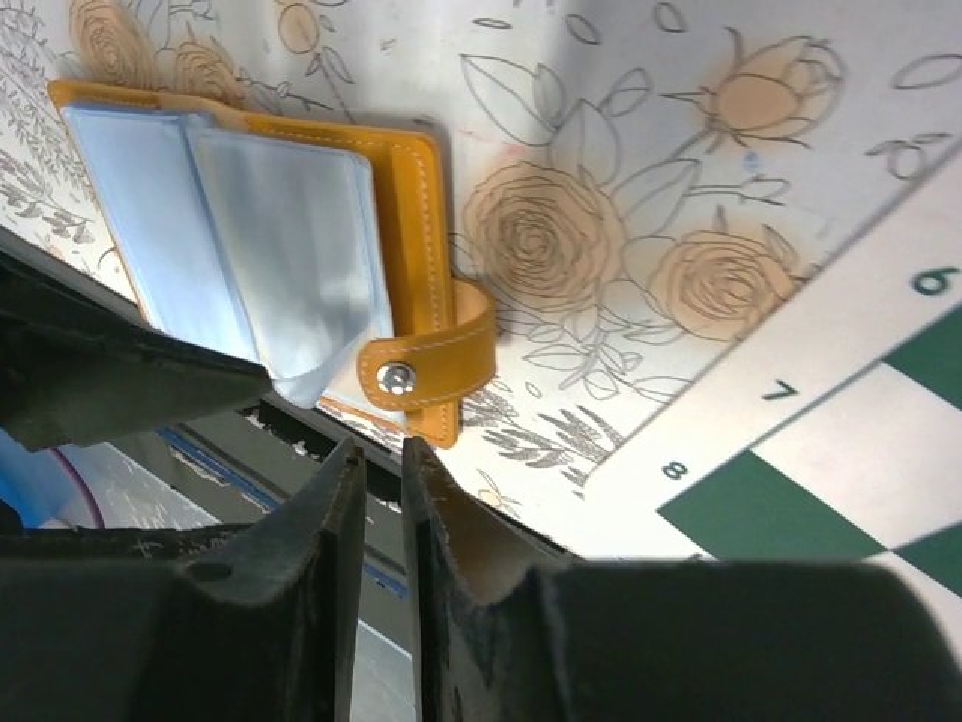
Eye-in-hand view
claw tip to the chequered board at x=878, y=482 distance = 10.7 cm.
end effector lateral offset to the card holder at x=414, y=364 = 0.8 cm to the right.
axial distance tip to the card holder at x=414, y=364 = 2.2 cm.
